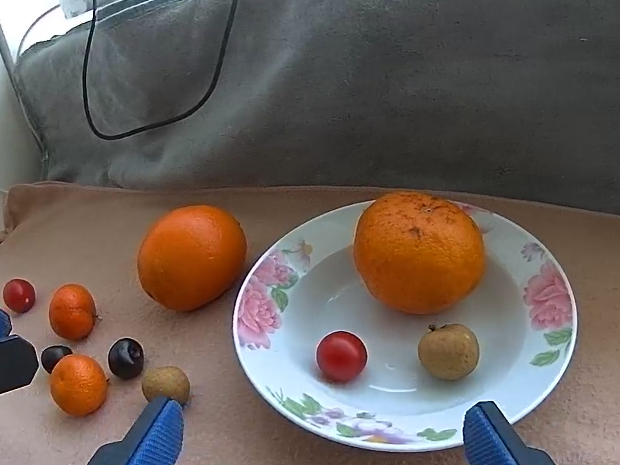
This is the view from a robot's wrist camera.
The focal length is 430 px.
Prompt: How far should the jaws open to grab the cherry tomato near (342,355)?
Response: 2.4 centimetres

Prompt: What's the straight distance from the cherry tomato near (342,355) over to the floral white plate near (303,293)?
Response: 6.1 centimetres

Prompt: How far away does the floral white plate sit from the point where this was shot?
Response: 25.1 centimetres

